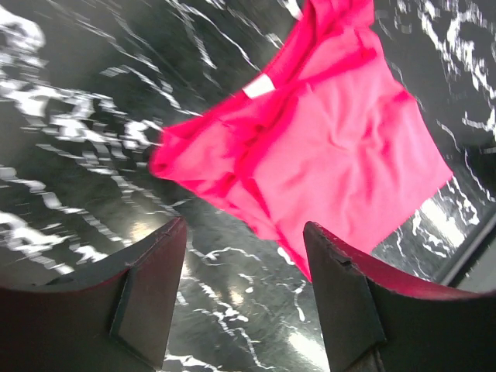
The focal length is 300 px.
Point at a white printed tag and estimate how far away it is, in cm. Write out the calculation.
Location: (262, 84)
Opposite edges: (245, 93), (270, 80)
Apparent size = sqrt((270 - 245)^2 + (93 - 80)^2) = 28 px
Real size: about 2.6 cm
Depth = focal length * real size / apparent size = 300 * 2.6 / 28 = 27.9 cm
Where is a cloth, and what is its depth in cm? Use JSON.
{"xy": [324, 142], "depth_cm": 28.2}
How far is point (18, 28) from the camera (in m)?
0.235
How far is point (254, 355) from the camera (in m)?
0.337
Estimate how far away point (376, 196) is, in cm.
30.6
